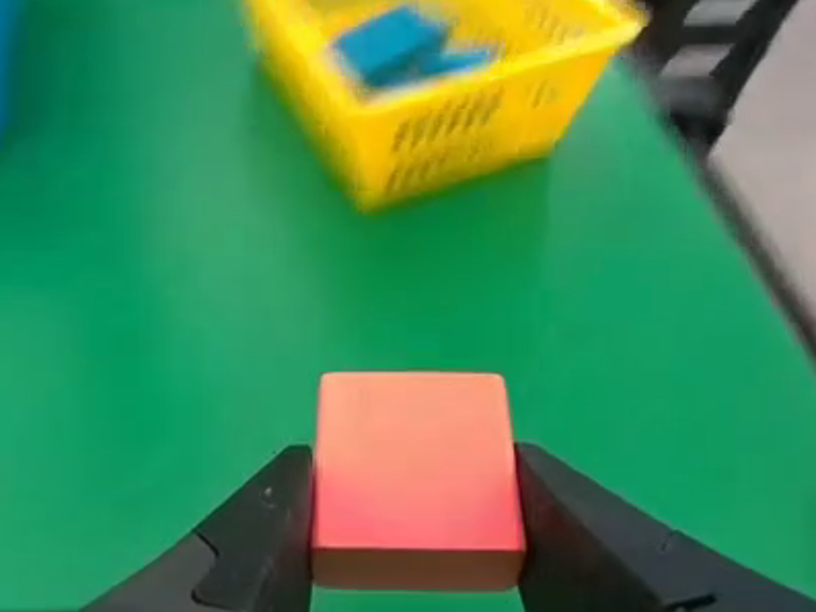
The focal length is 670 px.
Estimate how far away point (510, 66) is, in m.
0.228
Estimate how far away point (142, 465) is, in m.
0.197
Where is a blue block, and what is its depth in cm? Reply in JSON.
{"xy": [385, 48], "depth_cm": 29.7}
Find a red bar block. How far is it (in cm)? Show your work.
Position in the image: (416, 487)
Edges: (418, 374), (418, 588)
Span in the image = 588 − 374 = 214 px
Physical span ≈ 3.3 cm
Depth = focal length × physical span / span in the image = 670 × 3.3 / 214 = 10.3 cm
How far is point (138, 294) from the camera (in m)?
0.231
